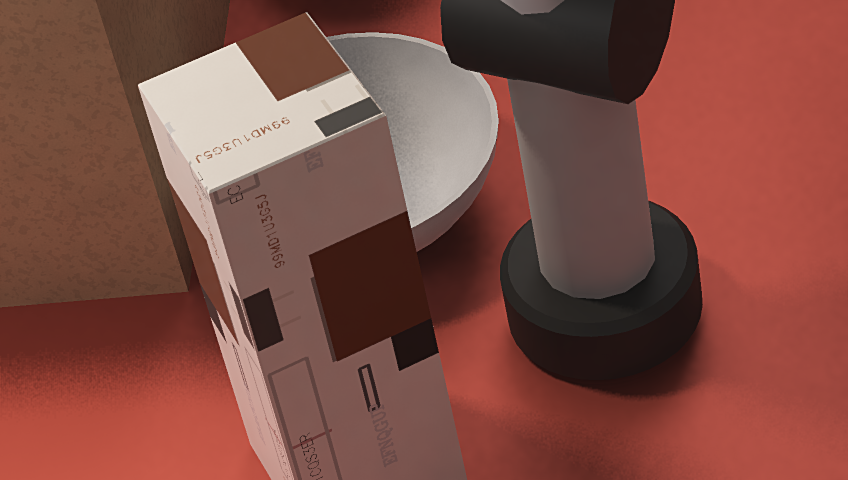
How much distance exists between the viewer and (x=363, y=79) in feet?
3.821

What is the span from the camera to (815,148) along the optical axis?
112.2cm

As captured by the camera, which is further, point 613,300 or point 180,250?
point 180,250

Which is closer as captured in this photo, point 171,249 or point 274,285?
point 274,285

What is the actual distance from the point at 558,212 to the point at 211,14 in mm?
291

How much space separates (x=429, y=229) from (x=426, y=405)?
4.64 inches

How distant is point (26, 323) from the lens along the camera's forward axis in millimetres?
1120

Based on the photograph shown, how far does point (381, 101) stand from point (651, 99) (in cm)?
12.7

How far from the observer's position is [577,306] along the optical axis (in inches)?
40.40

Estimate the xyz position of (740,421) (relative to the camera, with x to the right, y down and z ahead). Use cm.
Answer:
(13.0, 7.5, 101.4)

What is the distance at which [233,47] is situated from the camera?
0.910 meters

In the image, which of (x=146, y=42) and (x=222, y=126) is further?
(x=146, y=42)

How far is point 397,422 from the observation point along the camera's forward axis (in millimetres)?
971

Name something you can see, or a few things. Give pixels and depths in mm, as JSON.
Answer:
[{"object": "box", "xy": [306, 258], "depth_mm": 896}]

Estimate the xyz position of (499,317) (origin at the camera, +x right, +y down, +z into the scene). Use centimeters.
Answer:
(3.3, 3.4, 107.7)

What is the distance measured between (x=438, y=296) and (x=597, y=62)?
0.208 m

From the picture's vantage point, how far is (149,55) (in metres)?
1.083

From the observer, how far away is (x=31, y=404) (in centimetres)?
108.4
